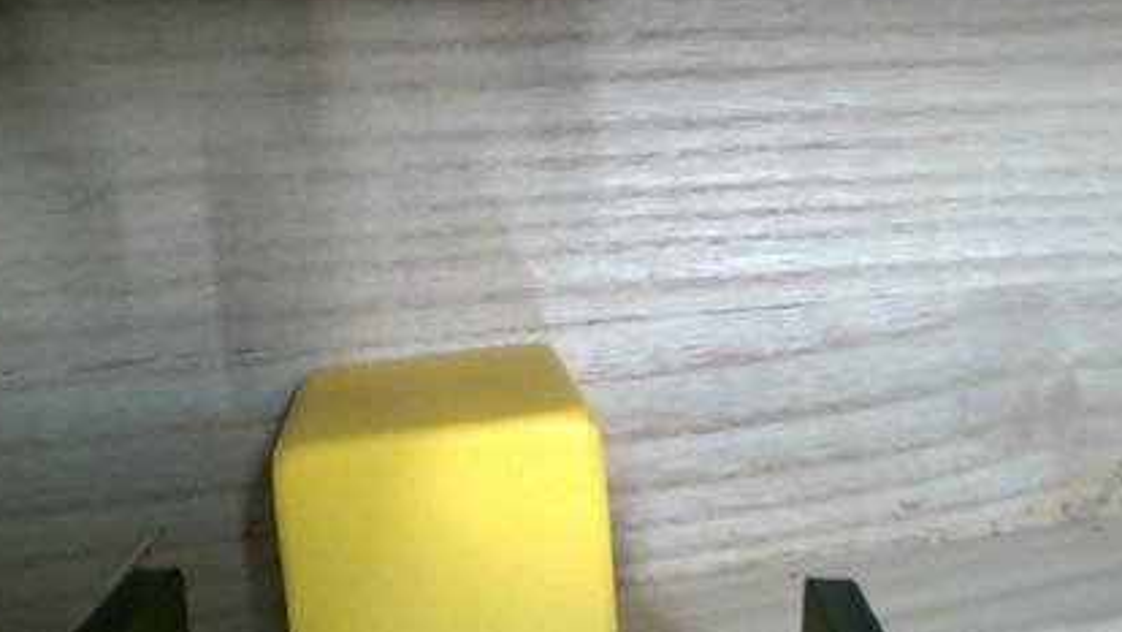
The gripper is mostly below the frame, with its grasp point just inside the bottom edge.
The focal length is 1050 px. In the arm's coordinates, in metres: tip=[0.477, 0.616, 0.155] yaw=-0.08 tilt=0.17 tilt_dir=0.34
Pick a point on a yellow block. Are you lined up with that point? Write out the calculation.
Yellow block: at (448, 543)
Going straight down, the gripper lands at: (504, 603)
Offset right in the image ≈ -0.009 m
Offset up in the image ≈ 0.011 m
Image right, in the arm's axes = (cos(yaw), sin(yaw)) = (cos(-0.08), sin(-0.08)) = (0.997, -0.080)
Image up, in the arm's axes = (-sin(yaw), cos(yaw)) = (0.080, 0.997)
Move = offset right · image right + offset up · image up = -0.009 · (0.997, -0.080) + 0.011 · (0.080, 0.997) = (-0.008, 0.012) m
New position = tip + move = (0.477, 0.616) + (-0.008, 0.012) = (0.469, 0.628) m
Distance to move = √((-0.008)² + 0.012²) = 0.014 m
Lined up (within 0.02 m)? 0.014 < 0.02, so yes
